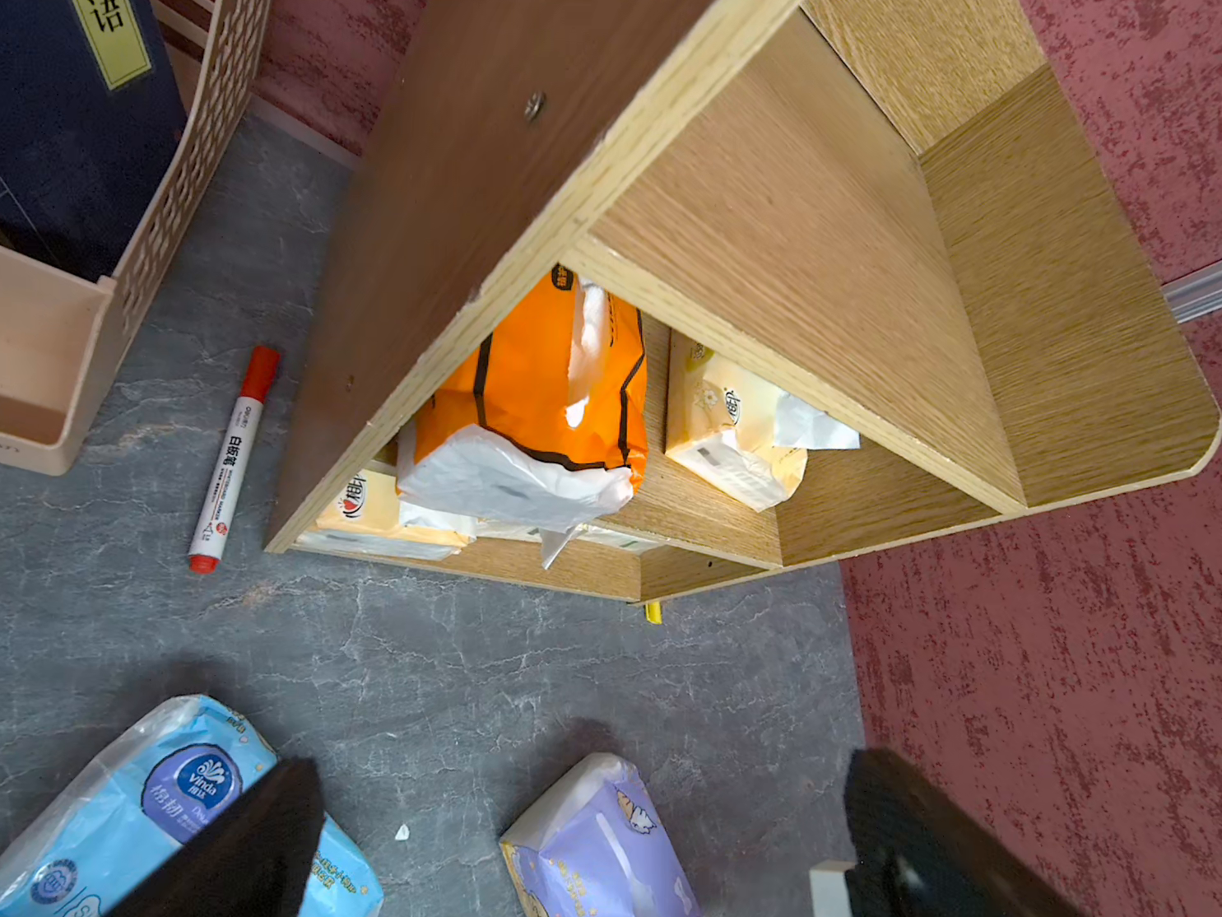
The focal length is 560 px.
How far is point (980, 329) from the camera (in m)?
0.337
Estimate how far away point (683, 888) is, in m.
0.404
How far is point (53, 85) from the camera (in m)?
0.278
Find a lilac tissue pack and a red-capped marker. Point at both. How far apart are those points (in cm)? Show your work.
Lilac tissue pack: at (605, 893), depth ≈ 35.9 cm
Red-capped marker: at (210, 537), depth ≈ 32.6 cm
Offset across the image ≈ 32.1 cm
Depth offset = 35.9 - 32.6 = 3.3 cm
Straight-line distance = sqrt(offset across the image^2 + depth offset^2) = sqrt(32.1^2 + 3.3^2) = 32.3 cm
